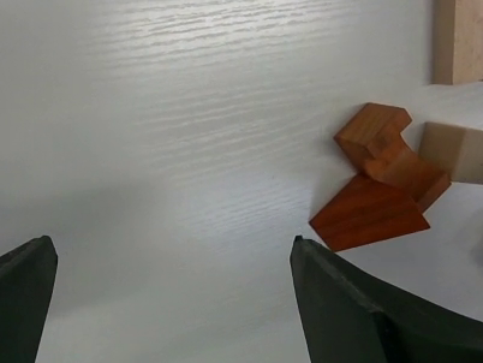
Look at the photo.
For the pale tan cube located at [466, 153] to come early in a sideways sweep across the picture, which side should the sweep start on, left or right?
Right
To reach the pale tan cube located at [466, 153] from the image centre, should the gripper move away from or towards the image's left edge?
Away from
